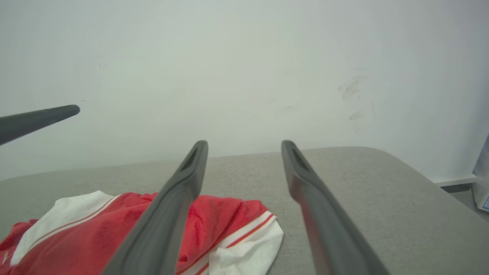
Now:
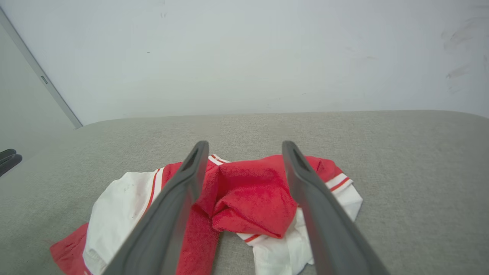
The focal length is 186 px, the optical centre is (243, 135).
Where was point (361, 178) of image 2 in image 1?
[284, 211]
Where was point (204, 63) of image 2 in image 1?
[144, 112]
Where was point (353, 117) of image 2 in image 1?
[280, 157]
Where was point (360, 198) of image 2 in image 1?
[281, 232]
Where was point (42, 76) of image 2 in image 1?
out of view
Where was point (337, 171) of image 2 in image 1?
[262, 209]
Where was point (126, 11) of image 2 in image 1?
[60, 61]
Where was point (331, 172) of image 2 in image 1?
[256, 210]
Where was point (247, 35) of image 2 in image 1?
[186, 87]
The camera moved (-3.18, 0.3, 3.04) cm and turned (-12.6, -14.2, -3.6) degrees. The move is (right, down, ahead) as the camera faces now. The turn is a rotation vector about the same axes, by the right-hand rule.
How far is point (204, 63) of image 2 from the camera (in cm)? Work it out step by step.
Same point in image 1: (144, 112)
Lens distortion: small
Without the rotation = (144, 112) rotated by (12.6, 14.2, 3.6) degrees = (197, 68)
Shift in x = 197 − 204 = -7 px, too small to triangulate
Depth by eye ≈ 57.1 cm
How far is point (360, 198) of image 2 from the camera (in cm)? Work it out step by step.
Same point in image 1: (281, 232)
Lens distortion: small
Without the rotation = (281, 232) rotated by (12.6, 14.2, 3.6) degrees = (322, 193)
Shift in x = 322 − 360 = -38 px
Pixels from centre = 322 − 243 = 79 px
Depth = (focal length × move right − pixels from centre × move ahead) / shift = (186 × (-3.18) − 79 × 3.04) / (-38) = (-591.48 − 240.16) / (-38) = -831.64 / (-38) = 21.9 cm
